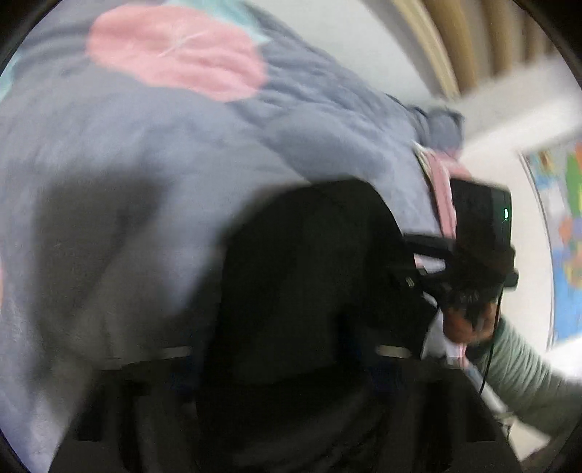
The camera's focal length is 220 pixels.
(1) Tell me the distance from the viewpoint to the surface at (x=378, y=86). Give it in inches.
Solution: The depth is 18.5 in.
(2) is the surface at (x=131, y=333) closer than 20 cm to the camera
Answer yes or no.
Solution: Yes.
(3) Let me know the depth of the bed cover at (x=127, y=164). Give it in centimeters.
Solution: Estimated at 11.2 cm.
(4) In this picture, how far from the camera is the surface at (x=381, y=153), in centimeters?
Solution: It's roughly 38.7 cm from the lens.
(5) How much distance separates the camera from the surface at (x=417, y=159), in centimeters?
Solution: Roughly 53.5 cm from the viewpoint.
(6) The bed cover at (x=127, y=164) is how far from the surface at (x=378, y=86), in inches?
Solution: Close to 25.4 in.
